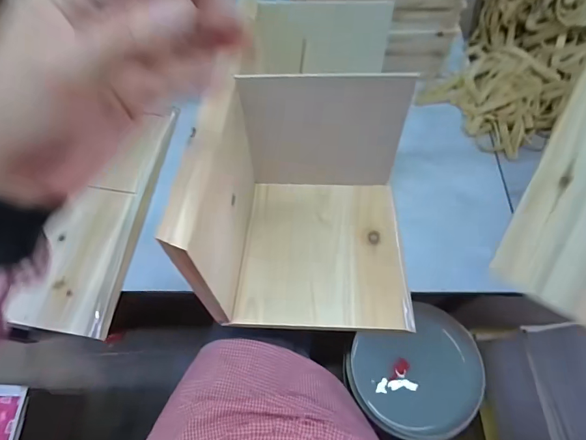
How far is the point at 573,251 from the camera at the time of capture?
239mm

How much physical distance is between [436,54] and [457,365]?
0.63 m

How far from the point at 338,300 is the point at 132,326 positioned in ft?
2.87

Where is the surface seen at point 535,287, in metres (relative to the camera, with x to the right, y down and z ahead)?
(0.167, 0.046, 0.257)

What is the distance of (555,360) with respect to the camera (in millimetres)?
571

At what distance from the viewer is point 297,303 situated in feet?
1.51

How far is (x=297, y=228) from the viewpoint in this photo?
51.0cm

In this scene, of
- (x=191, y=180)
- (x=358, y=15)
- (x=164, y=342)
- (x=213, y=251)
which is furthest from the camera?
(x=164, y=342)

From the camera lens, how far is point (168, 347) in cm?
108.4

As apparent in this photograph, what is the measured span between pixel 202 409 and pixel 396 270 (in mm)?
308

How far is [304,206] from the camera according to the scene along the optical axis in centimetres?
52.5

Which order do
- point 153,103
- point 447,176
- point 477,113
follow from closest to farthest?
point 153,103, point 447,176, point 477,113

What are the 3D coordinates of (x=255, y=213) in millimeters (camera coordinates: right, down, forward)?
(-52, -9, 518)

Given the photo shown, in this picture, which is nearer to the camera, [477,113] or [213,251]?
[213,251]

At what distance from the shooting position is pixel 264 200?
52.8 centimetres

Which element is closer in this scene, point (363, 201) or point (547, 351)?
point (363, 201)

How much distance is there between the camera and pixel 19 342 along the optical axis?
1143mm

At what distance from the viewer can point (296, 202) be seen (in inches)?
20.76

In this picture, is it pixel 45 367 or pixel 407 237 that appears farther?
pixel 45 367

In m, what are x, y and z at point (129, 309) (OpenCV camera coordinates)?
(-0.490, 0.268, 1.115)

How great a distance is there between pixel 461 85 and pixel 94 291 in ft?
2.08

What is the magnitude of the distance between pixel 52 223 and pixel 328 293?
1.271 feet

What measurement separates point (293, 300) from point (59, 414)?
81.5 cm
